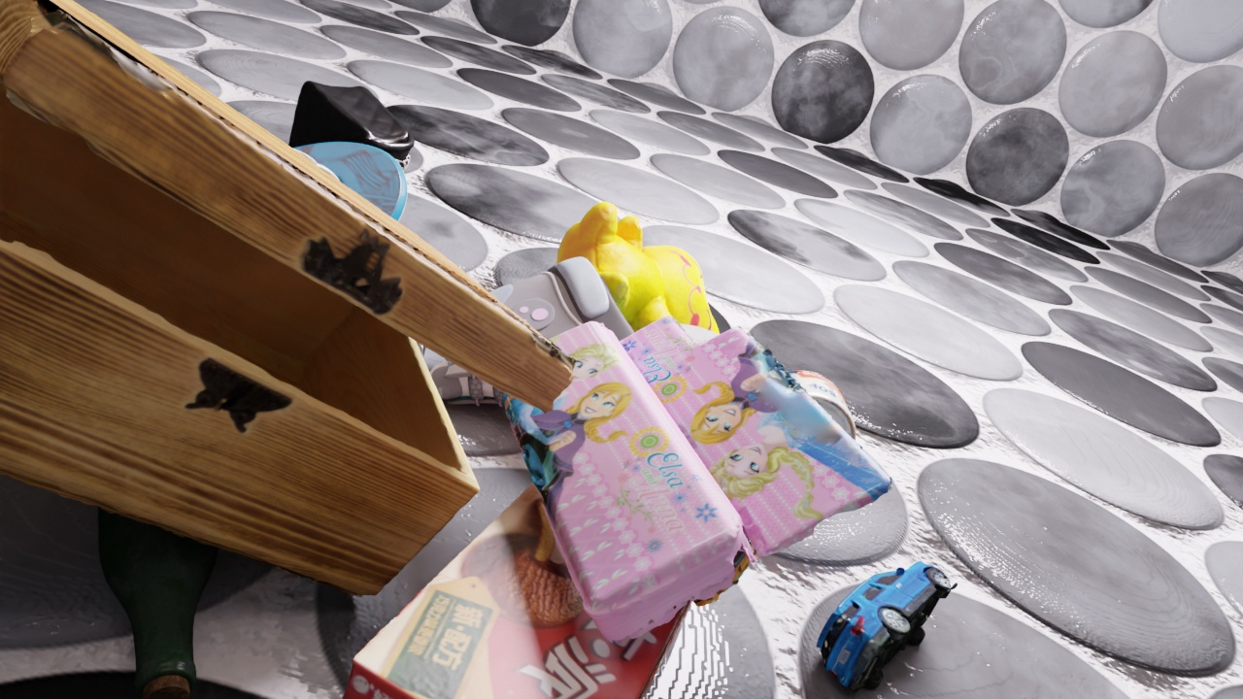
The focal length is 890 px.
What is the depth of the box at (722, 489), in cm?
49.9
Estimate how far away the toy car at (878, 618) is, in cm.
56.3
